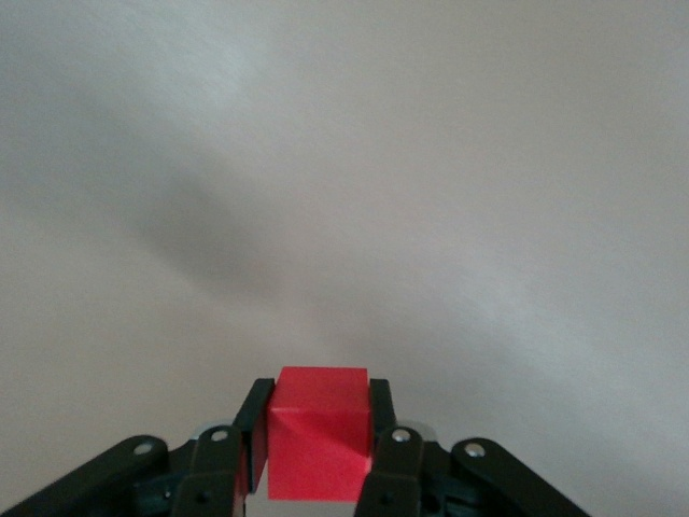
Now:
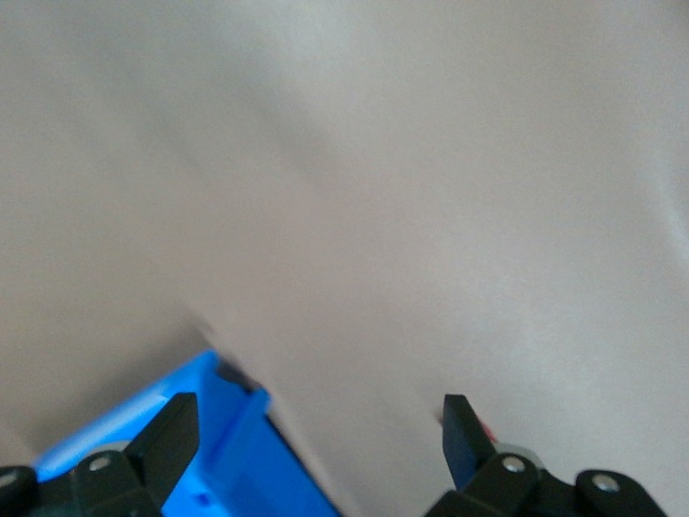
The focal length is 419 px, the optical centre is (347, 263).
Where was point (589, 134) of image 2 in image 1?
[654, 202]
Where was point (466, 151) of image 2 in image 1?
[504, 257]
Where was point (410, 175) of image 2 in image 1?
[437, 304]
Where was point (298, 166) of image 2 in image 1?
[280, 326]
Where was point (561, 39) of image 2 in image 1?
[595, 91]
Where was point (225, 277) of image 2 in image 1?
hidden
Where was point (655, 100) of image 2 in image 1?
out of view
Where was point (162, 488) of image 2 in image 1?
on the gripper
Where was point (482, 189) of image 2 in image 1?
[535, 300]
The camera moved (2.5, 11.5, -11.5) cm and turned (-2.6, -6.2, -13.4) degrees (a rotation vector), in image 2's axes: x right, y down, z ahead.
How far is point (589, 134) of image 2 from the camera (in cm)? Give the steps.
Same point in image 1: (654, 202)
Lens distortion: small
With the camera's turn undone = (654, 202) rotated by (2.6, 6.2, 13.4) degrees = (740, 262)
Disparity in x = 740 - 589 = 151 px
Pixels from centre = 740 - 347 = 393 px
Depth = (focal length * move right - pixels from centre * move ahead) / disparity = (419 * 2.5 - 393 * (-11.5)) / 151 = (1047.5 - (-4519.5)) / 151 = 5567 / 151 = 36.9 cm
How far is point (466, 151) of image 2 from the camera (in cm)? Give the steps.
Same point in image 1: (504, 257)
Lens distortion: small
With the camera's turn undone = (504, 257) rotated by (2.6, 6.2, 13.4) degrees = (557, 281)
Disparity in y = 281 - 151 = 130 px
Pixels from centre = 281 - 263 = 18 px
Depth = (focal length * move down - pixels from centre * move ahead) / disparity = (419 * 11.5 - 18 * (-11.5)) / 130 = (4818.5 - (-207)) / 130 = 5025.5 / 130 = 38.7 cm
